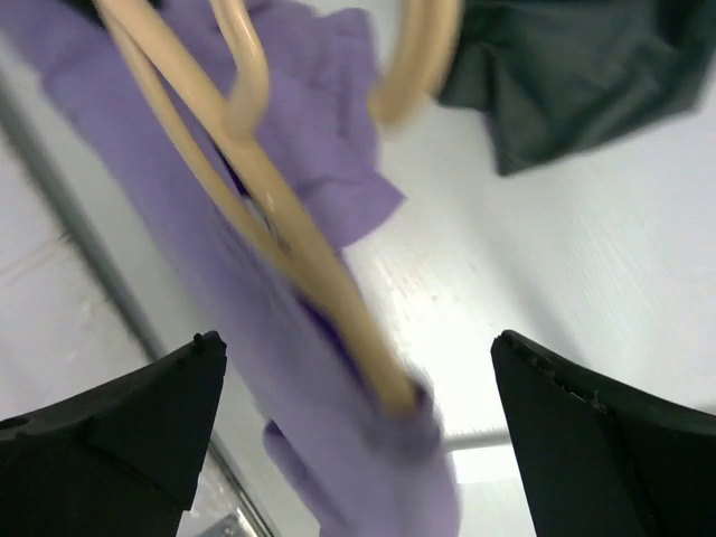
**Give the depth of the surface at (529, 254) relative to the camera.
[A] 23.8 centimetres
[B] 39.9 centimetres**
[B]

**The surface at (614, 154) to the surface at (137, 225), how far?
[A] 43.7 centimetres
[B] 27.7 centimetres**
[A]

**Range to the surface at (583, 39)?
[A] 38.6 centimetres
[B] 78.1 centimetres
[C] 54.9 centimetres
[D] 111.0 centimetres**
[A]

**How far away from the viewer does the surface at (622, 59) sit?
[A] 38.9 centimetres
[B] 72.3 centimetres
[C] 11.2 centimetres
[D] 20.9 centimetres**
[A]

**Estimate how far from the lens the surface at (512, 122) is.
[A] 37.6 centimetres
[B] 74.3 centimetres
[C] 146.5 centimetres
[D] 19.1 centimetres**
[A]

